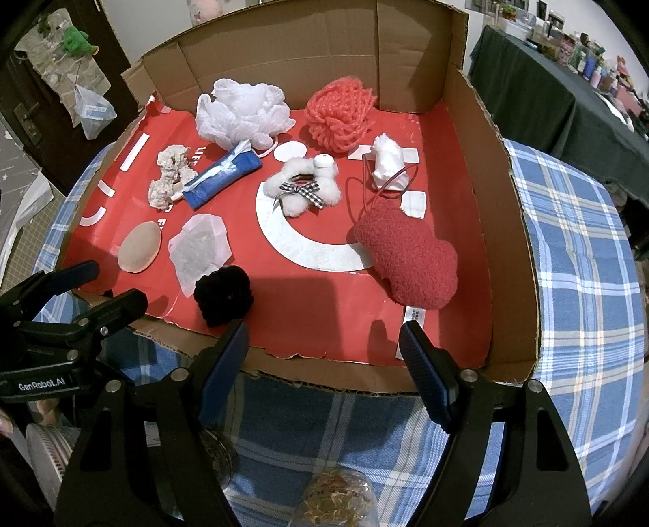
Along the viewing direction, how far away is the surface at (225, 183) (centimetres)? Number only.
20.3

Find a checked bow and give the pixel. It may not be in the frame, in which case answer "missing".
(304, 187)

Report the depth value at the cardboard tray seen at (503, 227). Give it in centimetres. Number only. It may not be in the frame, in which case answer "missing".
10.3

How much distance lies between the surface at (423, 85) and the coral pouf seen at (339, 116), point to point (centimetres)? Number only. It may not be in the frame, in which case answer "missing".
10.6

